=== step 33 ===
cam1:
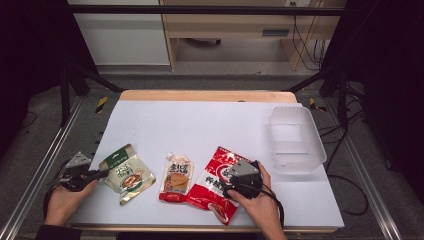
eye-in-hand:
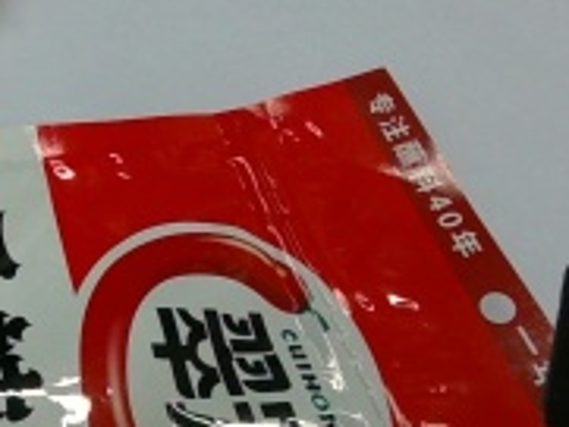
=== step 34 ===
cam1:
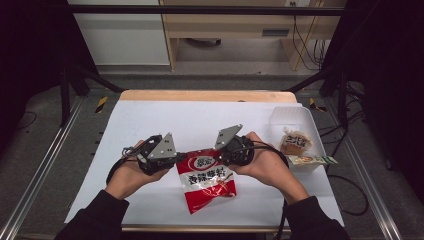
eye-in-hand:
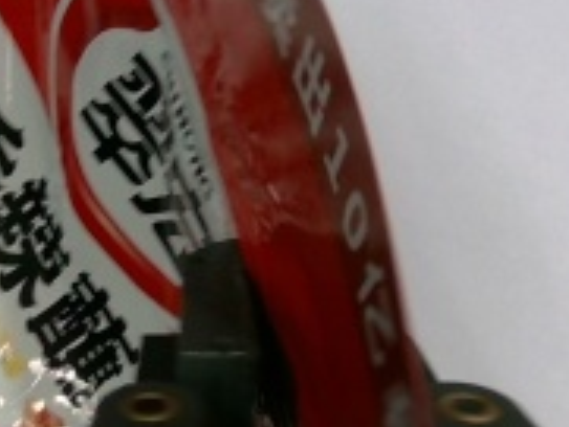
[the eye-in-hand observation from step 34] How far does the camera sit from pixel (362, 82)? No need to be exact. Its depth is about 30 cm.
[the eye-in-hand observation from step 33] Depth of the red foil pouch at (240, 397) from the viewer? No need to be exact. It's 14 cm away.
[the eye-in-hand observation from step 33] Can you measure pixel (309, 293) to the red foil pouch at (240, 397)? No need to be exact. The distance is about 3 cm.
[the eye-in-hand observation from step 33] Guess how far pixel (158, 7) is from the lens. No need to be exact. Approximately 21 cm.
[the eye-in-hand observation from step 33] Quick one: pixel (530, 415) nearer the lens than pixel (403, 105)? Yes.
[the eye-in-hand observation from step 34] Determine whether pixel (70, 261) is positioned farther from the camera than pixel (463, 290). No.
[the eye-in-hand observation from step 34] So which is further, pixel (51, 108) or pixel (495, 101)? That's pixel (495, 101).
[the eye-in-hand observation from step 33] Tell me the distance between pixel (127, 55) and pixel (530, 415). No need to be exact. Just about 14 cm.
